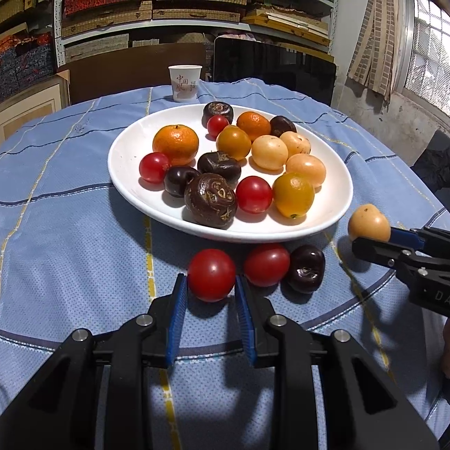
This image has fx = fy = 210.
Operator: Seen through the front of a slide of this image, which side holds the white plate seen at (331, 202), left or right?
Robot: right
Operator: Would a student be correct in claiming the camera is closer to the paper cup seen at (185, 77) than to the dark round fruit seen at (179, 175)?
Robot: no
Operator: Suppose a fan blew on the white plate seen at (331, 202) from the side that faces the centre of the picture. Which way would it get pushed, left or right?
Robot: right
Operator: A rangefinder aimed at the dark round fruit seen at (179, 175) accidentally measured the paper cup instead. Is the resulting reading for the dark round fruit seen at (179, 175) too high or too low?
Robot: too high
